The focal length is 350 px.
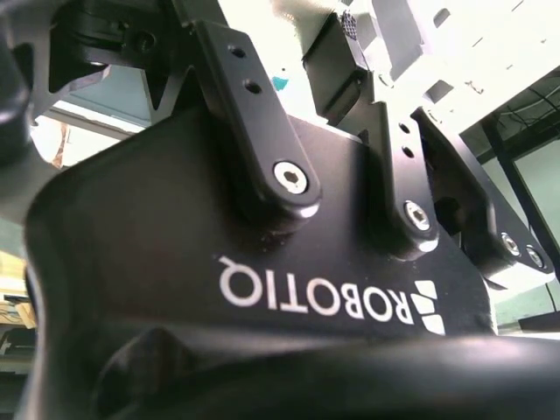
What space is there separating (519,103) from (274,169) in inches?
78.25

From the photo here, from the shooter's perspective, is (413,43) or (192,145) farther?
(413,43)

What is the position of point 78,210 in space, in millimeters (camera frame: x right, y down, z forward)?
(-35, 0, 61)

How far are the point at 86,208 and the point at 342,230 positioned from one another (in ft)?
0.182

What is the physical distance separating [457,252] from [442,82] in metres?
0.347

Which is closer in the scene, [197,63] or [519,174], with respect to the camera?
[197,63]

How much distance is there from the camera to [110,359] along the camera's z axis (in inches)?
1.99

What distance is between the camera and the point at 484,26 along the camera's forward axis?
32.6 cm

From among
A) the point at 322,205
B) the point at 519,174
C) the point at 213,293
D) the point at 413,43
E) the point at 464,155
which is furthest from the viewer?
the point at 519,174

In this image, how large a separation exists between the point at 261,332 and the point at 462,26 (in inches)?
14.75

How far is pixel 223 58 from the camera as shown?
0.290 ft

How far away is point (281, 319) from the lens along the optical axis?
0.065 m

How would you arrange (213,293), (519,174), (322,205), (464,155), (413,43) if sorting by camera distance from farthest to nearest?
(519,174)
(413,43)
(464,155)
(322,205)
(213,293)

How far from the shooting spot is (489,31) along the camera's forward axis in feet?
1.083

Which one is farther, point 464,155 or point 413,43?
point 413,43

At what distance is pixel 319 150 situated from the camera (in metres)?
0.097

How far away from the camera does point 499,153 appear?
1645mm

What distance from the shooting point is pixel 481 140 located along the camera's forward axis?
5.732ft

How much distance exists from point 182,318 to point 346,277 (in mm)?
37

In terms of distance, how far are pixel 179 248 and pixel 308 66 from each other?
0.433 feet

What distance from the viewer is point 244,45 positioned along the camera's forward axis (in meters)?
0.097

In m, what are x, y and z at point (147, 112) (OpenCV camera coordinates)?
(-0.164, -0.121, 0.435)

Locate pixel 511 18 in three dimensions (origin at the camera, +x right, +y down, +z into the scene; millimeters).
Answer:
(220, -178, 322)
